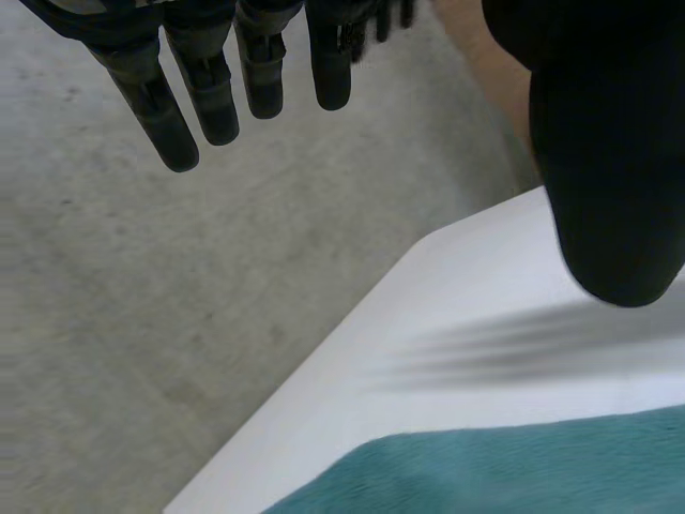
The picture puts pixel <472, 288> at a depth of 54.4 cm.
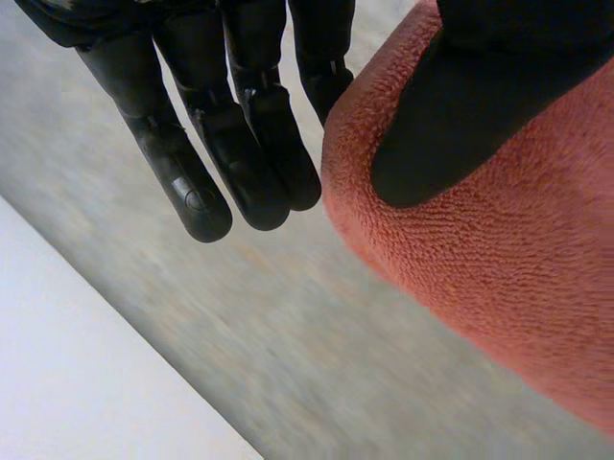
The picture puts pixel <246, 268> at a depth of 59.3 cm.
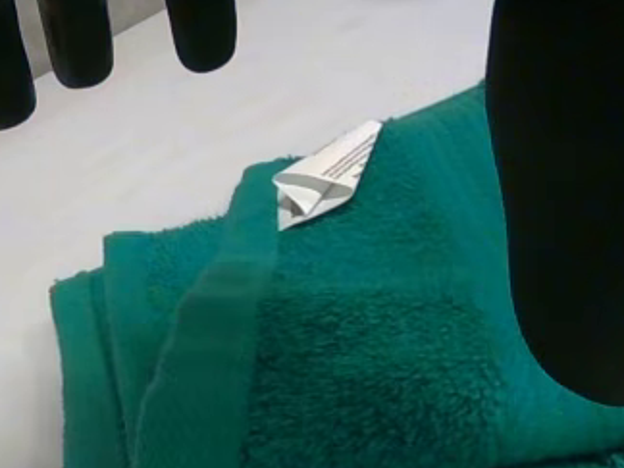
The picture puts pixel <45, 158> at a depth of 46.4 cm.
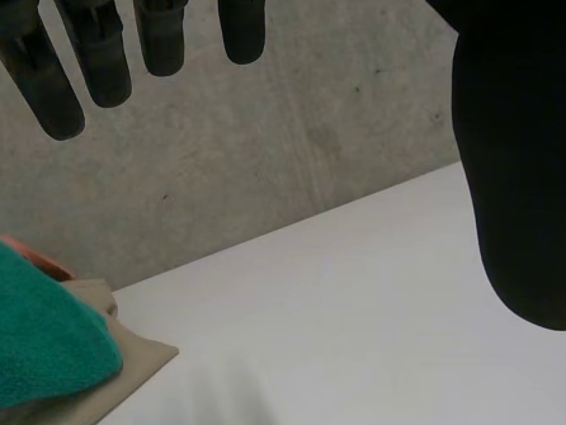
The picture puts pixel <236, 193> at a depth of 71.1 cm.
